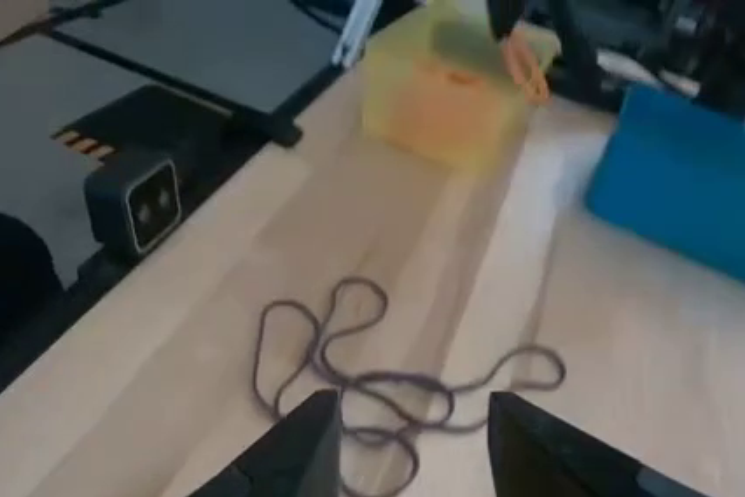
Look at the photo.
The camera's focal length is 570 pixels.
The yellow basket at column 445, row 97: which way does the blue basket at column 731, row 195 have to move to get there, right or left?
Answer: left
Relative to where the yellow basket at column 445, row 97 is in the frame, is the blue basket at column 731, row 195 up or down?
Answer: down
